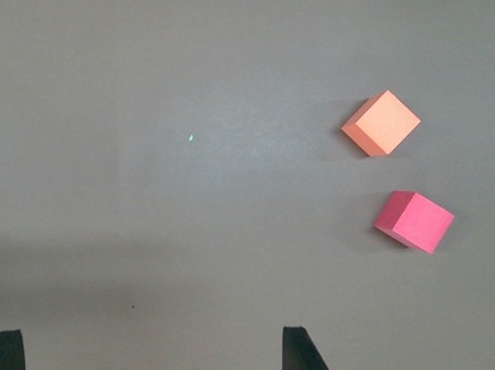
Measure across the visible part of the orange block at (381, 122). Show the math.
Real span ≈ 7.8 cm
Opposite edges: (359, 147), (401, 102)
Span in pixels = √((401 - 359)² + (147 - 102)²) = 62 px
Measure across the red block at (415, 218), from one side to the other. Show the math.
Real span ≈ 6.8 cm
Opposite edges: (401, 242), (428, 198)
Span in pixels = √((428 - 401)² + (242 - 198)²) = 52 px
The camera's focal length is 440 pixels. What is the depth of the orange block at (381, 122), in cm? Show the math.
Depth = focal length · real span / span in pixels = 440 · 7.8 / 62 = 55.4 cm
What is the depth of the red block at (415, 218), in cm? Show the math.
Depth = focal length · real span / span in pixels = 440 · 6.8 / 52 = 57.5 cm
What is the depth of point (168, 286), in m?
0.634
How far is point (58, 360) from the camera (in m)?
0.636
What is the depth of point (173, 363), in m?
0.634
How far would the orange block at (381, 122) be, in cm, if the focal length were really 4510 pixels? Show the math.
Depth = focal length · real span / span in pixels = 4510 · 7.8 / 62 = 567.4 cm
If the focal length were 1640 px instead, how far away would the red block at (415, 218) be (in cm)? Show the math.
Depth = focal length · real span / span in pixels = 1640 · 6.8 / 52 = 214.5 cm
